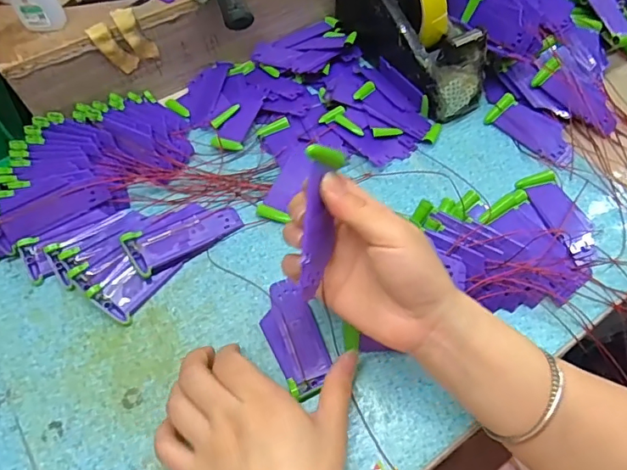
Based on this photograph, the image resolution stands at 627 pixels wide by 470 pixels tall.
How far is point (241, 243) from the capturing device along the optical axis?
0.419 m

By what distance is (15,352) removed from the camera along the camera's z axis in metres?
0.387

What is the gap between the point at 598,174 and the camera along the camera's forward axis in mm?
420

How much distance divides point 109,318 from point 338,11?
384mm

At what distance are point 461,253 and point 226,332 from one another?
18.5 cm

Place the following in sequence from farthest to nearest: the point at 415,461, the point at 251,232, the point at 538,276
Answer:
the point at 251,232 → the point at 538,276 → the point at 415,461

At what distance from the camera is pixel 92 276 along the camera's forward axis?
15.61 inches

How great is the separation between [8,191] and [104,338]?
15.7 centimetres

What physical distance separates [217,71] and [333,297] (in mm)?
302

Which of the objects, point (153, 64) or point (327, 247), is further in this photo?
point (153, 64)

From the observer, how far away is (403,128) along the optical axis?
1.508 ft

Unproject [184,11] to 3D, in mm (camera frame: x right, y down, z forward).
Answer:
(-119, -209, 461)

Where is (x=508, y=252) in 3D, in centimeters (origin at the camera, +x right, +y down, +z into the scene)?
(14.9, 1.3, 36.6)

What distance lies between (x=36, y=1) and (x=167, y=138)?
15.0 cm

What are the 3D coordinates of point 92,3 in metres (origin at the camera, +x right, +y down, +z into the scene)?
(-0.201, -0.213, 0.460)

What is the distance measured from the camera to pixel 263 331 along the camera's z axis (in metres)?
0.374

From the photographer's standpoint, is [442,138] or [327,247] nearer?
[327,247]

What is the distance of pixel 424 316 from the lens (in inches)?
11.11

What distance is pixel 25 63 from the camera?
0.426 meters

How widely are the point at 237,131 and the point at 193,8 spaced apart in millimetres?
121

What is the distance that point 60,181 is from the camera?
1.409 feet

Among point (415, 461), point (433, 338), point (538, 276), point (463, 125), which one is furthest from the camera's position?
point (463, 125)

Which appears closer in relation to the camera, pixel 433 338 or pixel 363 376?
pixel 433 338
